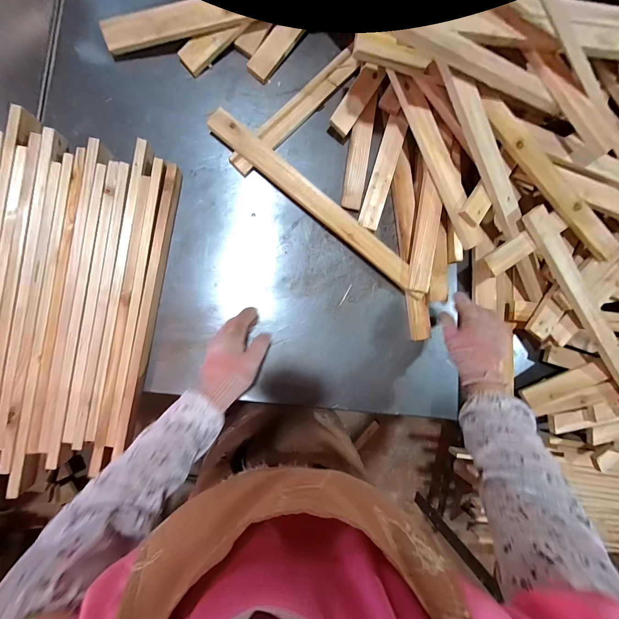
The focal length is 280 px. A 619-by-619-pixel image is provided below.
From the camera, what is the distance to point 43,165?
429 millimetres

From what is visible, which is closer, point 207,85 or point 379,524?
point 379,524

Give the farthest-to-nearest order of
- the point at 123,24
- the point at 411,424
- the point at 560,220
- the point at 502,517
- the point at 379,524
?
the point at 411,424 > the point at 560,220 > the point at 123,24 > the point at 502,517 > the point at 379,524

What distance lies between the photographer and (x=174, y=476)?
365mm

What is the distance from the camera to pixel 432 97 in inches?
18.93

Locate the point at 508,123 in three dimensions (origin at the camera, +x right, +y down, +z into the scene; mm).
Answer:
(333, -312, 469)

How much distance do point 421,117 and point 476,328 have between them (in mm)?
368

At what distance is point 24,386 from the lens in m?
0.445

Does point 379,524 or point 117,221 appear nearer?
point 379,524

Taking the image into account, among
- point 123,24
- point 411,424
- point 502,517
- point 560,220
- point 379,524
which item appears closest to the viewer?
point 379,524

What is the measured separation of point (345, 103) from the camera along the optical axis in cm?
49.5

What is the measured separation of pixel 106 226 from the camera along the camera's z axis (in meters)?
0.452

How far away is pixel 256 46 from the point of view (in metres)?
0.488

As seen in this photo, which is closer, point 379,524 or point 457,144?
point 379,524

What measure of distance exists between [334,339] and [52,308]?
47.6 cm

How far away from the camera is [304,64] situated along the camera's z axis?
0.522 m

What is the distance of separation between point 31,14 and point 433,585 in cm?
88.3

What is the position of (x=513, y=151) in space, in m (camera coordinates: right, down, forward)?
(0.354, -0.273, 0.485)

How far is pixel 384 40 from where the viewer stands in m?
0.430

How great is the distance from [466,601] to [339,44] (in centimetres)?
76.8

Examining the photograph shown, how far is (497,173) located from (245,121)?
45.2 centimetres

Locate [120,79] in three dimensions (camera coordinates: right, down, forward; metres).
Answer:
(-0.311, -0.380, 0.462)

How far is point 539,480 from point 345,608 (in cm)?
28.6
